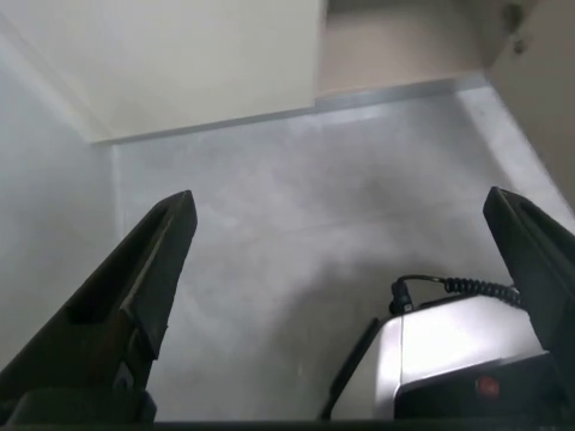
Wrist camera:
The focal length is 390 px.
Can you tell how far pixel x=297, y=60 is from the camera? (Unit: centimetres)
65.6 centimetres

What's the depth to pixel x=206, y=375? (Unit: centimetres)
74.3 centimetres

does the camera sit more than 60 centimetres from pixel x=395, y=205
Yep

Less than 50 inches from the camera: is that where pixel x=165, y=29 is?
Yep

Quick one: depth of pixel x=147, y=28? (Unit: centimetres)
53.3 centimetres

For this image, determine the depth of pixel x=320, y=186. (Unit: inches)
33.9 inches

